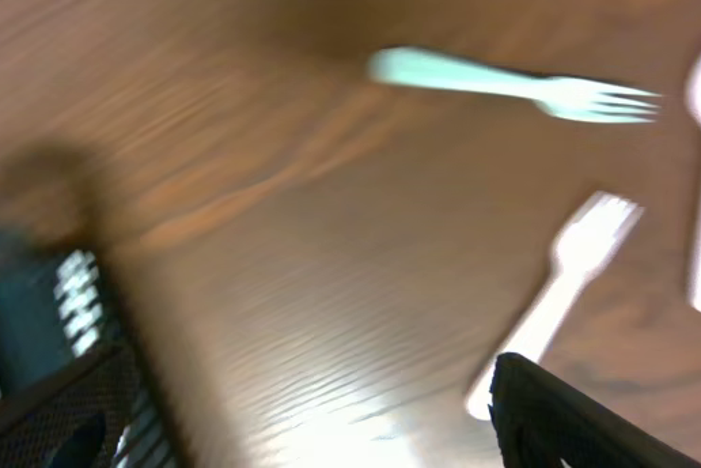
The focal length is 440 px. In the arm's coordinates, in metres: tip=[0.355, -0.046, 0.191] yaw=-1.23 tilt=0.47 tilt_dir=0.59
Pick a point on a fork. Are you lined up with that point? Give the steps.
Fork: at (592, 234)
Spot straight below the gripper: (349, 281)
Gap right in the image ≈ 0.152 m
Gap up in the image ≈ 0.032 m
Image right, in the arm's axes = (cos(yaw), sin(yaw)) = (cos(-1.23), sin(-1.23)) = (0.334, -0.942)
Image up, in the arm's axes = (-sin(yaw), cos(yaw)) = (0.942, 0.334)
Move = gap right × image right + gap up × image up = 0.152 × (0.334, -0.942) + 0.032 × (0.942, 0.334) = (0.081, -0.132) m
Goal = tip + move = (0.355, -0.046) + (0.081, -0.132) = (0.436, -0.178) m
Length of the move = √(0.081² + (-0.132)²) = 0.155 m
Lined up (within 0.02 m)? 0.155 ≥ 0.02, so no
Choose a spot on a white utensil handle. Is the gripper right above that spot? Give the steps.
White utensil handle: at (529, 339)
Spot straight below the gripper: (349, 281)
Gap right in the image ≈ 0.114 m
Gap up in the image ≈ -0.035 m
Image right, in the arm's axes = (cos(yaw), sin(yaw)) = (cos(-1.23), sin(-1.23)) = (0.334, -0.942)
Image up, in the arm's axes = (-sin(yaw), cos(yaw)) = (0.942, 0.334)
Move = gap right × image right + gap up × image up = 0.114 × (0.334, -0.942) + (-0.035) × (0.942, 0.334) = (0.005, -0.119) m
Goal = tip + move = (0.355, -0.046) + (0.005, -0.119) = (0.360, -0.165) m
Length of the move = √(0.005² + (-0.119)²) = 0.119 m
Lined up (within 0.02 m)? 0.119 ≥ 0.02, so no
